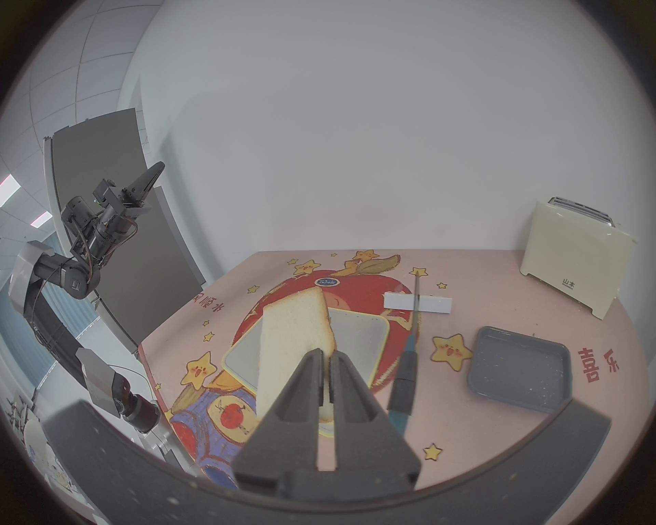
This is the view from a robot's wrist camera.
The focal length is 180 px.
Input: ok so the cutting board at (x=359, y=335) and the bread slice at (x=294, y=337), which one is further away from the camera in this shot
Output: The cutting board
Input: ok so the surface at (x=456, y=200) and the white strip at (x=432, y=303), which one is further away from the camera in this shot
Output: The surface at (x=456, y=200)
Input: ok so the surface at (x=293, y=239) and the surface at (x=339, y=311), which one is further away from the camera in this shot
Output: The surface at (x=293, y=239)
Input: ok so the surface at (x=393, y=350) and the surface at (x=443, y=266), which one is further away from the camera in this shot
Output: The surface at (x=443, y=266)
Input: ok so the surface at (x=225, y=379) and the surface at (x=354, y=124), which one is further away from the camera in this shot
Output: The surface at (x=354, y=124)
